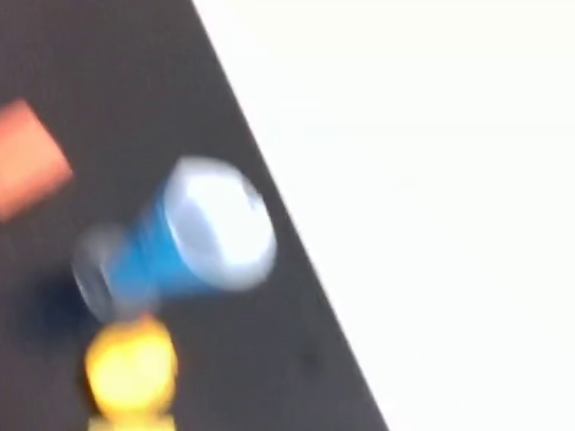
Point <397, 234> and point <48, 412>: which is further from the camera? point <397, 234>
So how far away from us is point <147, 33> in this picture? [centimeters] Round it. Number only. 59
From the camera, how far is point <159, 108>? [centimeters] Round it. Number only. 58
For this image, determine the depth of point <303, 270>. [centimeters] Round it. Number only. 62
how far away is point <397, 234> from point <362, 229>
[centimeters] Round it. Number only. 3
